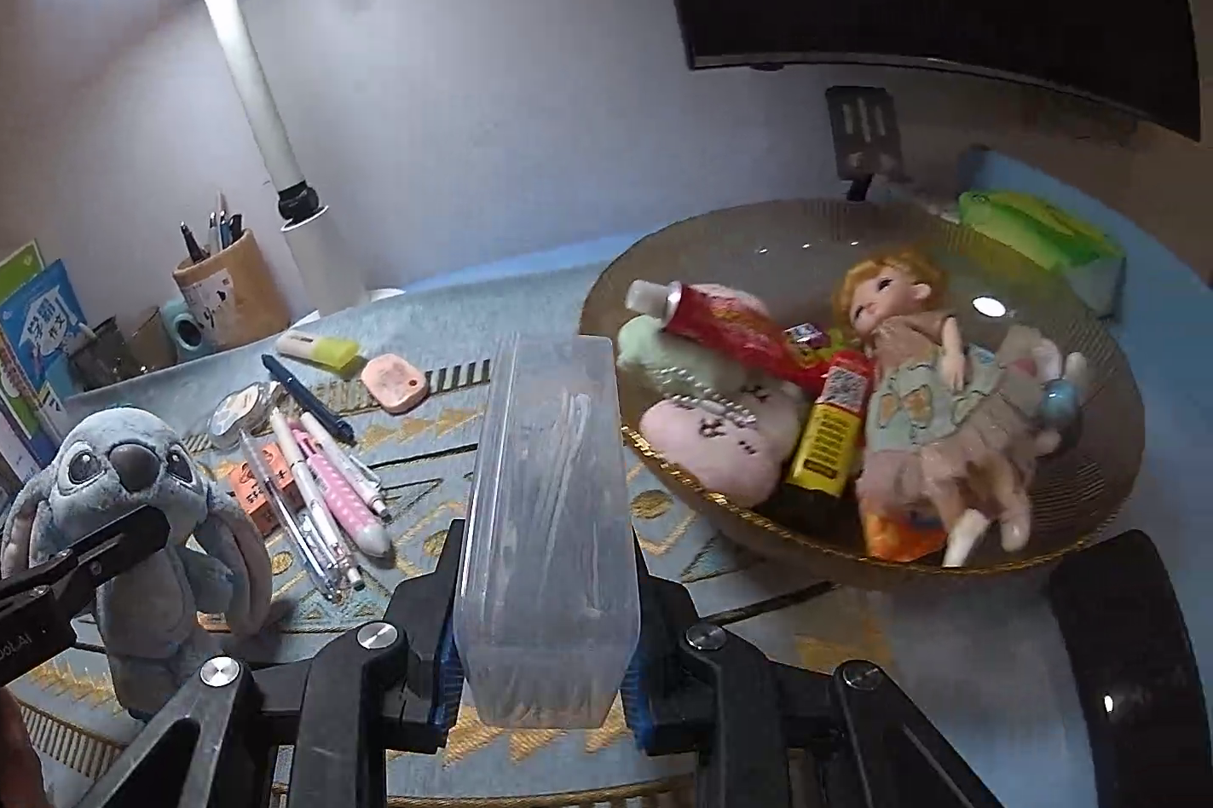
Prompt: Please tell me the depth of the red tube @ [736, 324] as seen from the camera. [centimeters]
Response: The depth is 18.4 cm.

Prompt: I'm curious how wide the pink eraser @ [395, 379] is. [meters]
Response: Looks like 0.034 m.

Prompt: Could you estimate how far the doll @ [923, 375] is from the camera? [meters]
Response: Maybe 0.148 m.

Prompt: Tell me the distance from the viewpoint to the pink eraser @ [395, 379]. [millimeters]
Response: Roughly 332 mm.

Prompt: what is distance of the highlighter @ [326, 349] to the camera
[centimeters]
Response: Maybe 35.4 cm.

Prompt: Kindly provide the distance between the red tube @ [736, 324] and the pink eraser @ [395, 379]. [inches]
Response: 8.8 in or so.

